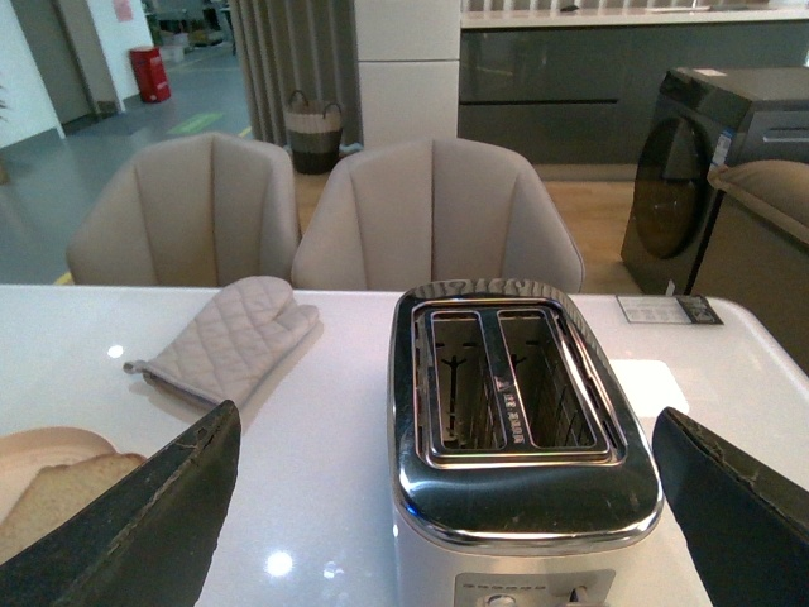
Query: If a scanner bar swept this photo starting at its right side, which would it pass over sooner, the toaster near x=526, y=490 or the bread near x=60, y=490?
Result: the toaster
Query: Right or left: which direction should I push the bread near x=60, y=490 to close its gap with the photo's centre line?
Result: right
Query: If air were blown at the toaster near x=526, y=490 from the photo's middle outward, which way would the toaster near x=526, y=490 be pushed, right or left?
Result: right
Query: If a function returns true when its first argument is nearer the camera, does `check(the toaster near x=526, y=490, the bread near x=60, y=490)` return true?
Result: yes
